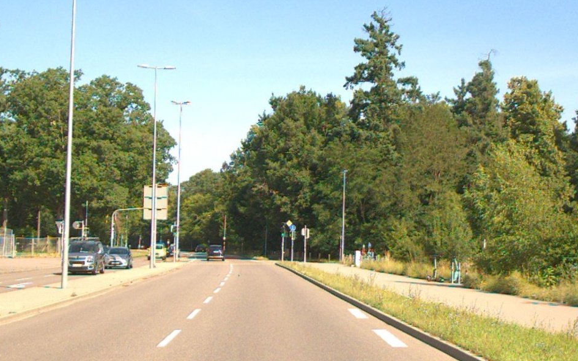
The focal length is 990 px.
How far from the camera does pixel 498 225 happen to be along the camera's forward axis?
129 ft

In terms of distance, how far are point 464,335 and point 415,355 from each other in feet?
4.06

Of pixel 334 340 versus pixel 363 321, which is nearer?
pixel 334 340

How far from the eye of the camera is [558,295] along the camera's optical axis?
30.1 metres

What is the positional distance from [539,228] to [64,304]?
17.1m

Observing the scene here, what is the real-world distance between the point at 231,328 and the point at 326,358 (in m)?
5.14

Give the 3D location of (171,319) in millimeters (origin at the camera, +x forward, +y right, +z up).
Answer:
(20638, -2463, -2792)

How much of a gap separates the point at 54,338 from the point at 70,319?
13.9ft

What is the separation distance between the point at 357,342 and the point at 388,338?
0.89 meters

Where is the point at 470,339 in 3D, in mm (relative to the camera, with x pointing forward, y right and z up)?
(14366, 2666, -2224)

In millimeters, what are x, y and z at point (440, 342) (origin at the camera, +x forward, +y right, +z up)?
(15013, 2326, -2371)

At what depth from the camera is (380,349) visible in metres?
14.7

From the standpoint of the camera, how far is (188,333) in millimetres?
17518

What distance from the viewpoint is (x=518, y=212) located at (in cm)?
3872

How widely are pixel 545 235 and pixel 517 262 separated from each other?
5992mm

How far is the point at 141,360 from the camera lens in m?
13.4

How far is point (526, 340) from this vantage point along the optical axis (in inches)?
552

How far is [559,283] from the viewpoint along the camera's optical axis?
31.6 m

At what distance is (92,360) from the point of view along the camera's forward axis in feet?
43.7
